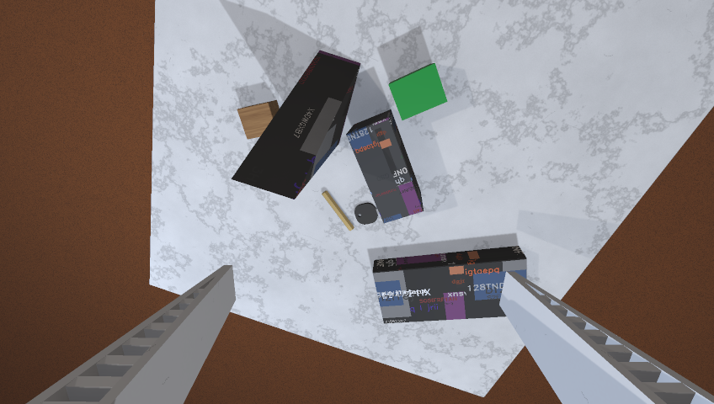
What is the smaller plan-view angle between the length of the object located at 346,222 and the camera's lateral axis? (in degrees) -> 55
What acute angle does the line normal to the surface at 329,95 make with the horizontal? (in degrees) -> 28
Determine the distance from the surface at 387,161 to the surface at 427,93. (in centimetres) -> 6.4
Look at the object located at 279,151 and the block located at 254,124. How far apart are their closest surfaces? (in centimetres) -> 1.8
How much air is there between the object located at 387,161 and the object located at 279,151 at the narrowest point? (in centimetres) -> 0.9
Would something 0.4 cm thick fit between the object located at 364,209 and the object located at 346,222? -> yep
